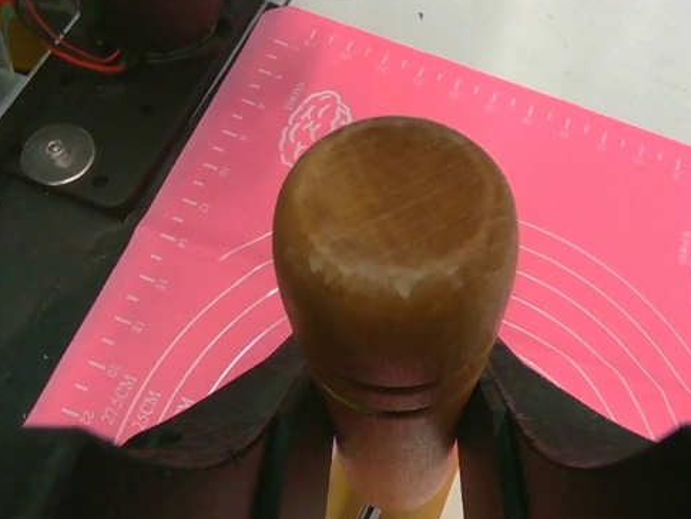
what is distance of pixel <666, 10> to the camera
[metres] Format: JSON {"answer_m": 0.330}
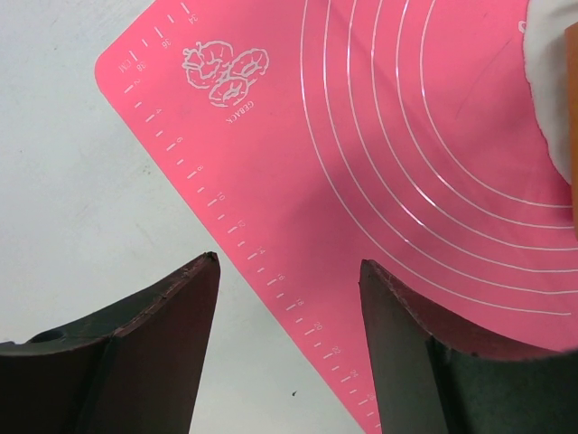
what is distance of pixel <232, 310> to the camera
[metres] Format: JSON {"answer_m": 0.244}
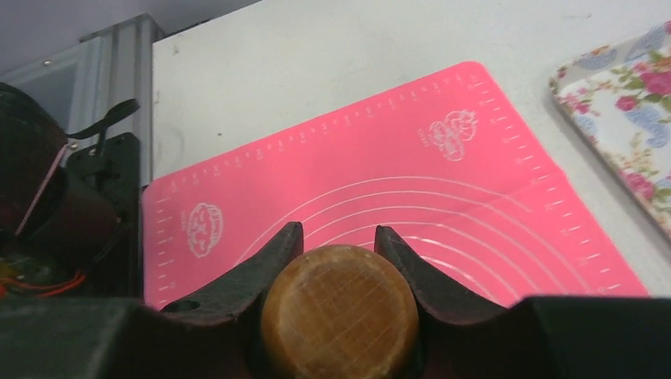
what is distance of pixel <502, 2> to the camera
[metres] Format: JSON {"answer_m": 0.353}
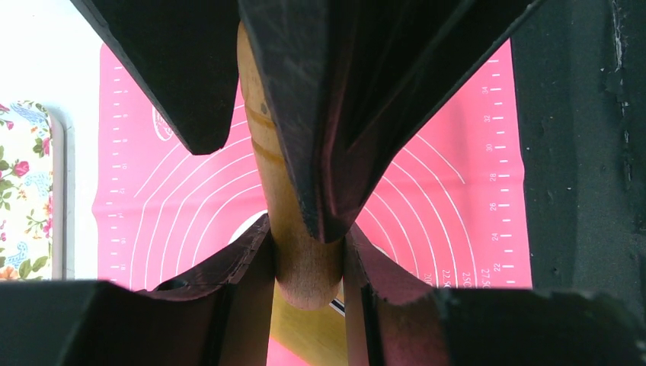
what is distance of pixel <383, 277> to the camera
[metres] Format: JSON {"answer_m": 0.078}
